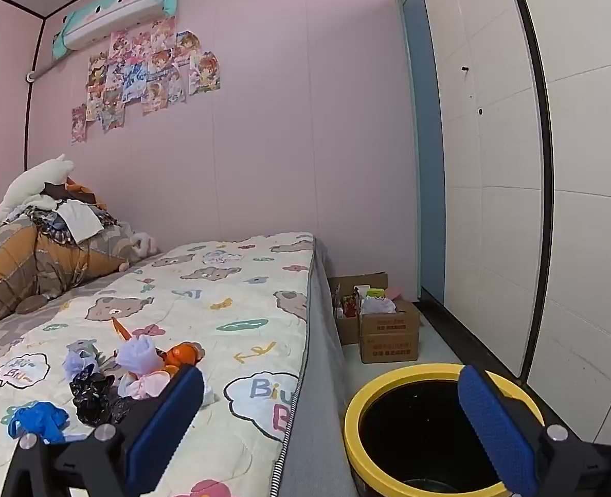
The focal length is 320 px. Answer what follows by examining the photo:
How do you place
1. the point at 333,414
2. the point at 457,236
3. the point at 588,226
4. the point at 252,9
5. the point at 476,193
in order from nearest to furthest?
the point at 333,414 < the point at 588,226 < the point at 476,193 < the point at 457,236 < the point at 252,9

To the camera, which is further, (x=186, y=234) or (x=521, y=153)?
(x=186, y=234)

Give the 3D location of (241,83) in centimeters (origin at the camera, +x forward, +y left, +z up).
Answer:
(172.7, 40.4, 101.7)

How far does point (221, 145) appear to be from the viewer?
5.939ft

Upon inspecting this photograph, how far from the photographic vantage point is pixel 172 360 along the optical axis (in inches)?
18.00

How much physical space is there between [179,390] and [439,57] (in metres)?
1.671

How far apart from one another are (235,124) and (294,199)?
597 mm

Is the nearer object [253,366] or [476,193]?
[253,366]

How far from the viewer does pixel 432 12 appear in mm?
1193

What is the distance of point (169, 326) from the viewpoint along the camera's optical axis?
656mm

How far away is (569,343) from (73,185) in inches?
95.34

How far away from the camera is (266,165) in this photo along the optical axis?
183.2cm

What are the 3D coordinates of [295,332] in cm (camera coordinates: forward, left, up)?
(60.5, 2.0, -16.3)

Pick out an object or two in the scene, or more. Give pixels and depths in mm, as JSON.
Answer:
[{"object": "white wardrobe", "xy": [588, 198], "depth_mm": 528}, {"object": "yellow-rimmed bin", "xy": [434, 435], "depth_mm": 445}]

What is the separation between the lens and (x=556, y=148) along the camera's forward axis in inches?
24.67

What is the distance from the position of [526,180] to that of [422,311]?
1291mm

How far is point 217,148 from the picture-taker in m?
1.815

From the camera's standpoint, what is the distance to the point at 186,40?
65.37 inches
